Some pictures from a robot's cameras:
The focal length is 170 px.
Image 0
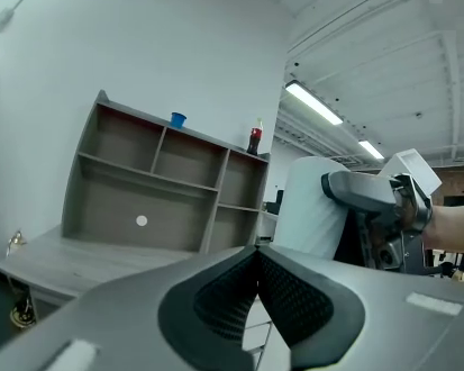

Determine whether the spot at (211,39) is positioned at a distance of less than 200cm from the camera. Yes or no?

Yes.

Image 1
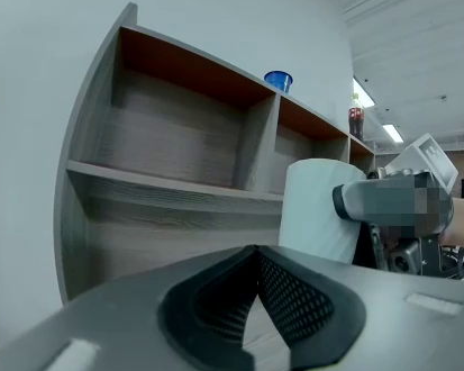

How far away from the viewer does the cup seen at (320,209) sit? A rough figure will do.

11cm.

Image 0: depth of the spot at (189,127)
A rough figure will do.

87cm.

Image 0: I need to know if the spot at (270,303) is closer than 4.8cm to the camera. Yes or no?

No.

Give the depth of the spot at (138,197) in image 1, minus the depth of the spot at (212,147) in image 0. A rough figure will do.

-55cm.

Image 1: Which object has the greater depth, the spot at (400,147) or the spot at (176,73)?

The spot at (400,147).

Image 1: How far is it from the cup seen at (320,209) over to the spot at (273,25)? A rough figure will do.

69cm.

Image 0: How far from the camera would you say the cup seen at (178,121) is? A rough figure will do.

74cm.

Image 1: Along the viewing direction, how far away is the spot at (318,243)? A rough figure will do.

11cm.

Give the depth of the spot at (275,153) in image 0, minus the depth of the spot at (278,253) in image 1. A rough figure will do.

424cm.

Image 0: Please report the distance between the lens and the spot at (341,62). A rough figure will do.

157cm.

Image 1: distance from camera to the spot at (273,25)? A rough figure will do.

45cm.

